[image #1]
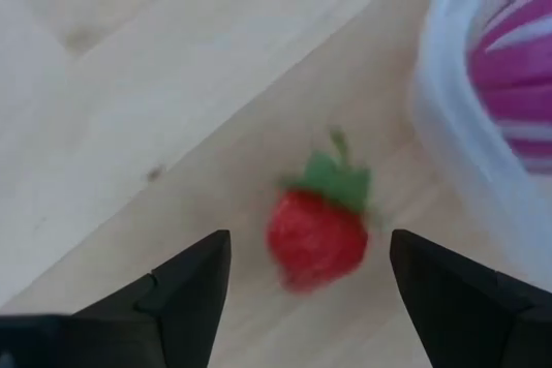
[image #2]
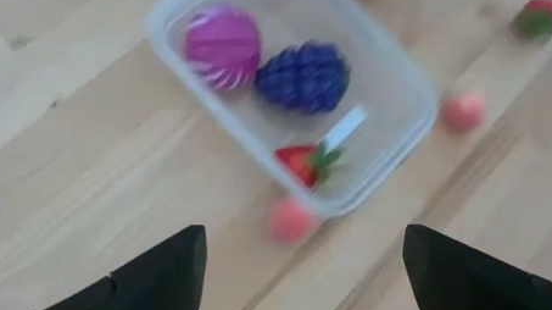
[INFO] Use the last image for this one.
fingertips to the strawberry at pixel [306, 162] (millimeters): 152
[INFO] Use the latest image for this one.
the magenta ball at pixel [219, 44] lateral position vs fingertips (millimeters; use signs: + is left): 44
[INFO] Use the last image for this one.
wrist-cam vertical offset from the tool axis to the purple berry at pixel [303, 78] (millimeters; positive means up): 28
